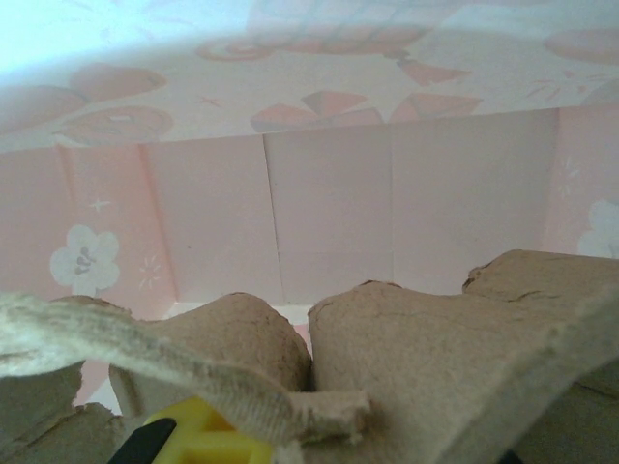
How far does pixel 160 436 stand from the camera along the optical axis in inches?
2.52

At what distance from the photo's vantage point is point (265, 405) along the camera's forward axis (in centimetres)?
5.9

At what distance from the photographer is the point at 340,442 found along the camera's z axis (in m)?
0.06

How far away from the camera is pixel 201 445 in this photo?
0.205 ft

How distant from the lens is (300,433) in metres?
0.06

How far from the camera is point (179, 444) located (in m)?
0.06

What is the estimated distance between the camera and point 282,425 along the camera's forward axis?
5.8cm
